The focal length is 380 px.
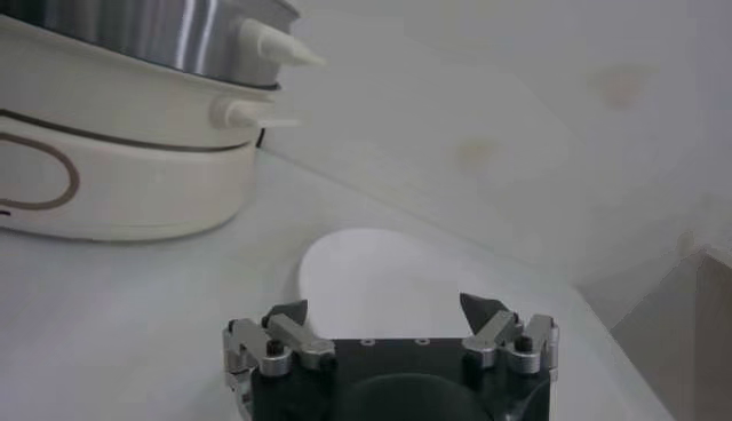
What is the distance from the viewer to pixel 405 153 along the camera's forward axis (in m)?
0.641

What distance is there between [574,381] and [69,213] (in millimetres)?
450

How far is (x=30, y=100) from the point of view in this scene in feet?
0.769

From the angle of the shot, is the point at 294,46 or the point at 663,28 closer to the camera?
the point at 294,46

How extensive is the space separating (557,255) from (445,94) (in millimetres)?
335

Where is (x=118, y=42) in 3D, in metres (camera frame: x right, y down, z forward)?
(-0.156, -0.109, 0.232)

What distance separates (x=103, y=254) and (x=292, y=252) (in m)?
0.168

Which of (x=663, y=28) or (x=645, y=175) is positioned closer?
(x=663, y=28)

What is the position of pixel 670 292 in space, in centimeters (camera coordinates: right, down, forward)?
(50.9, 12.6, 62.8)

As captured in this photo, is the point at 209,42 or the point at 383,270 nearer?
the point at 209,42

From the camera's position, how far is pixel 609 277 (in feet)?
2.105

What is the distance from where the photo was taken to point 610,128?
1.885 ft

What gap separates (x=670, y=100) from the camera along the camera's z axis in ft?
1.803

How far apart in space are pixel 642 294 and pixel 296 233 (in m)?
0.596

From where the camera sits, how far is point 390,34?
1.955 ft

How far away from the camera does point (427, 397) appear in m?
0.129

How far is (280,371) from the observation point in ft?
0.474
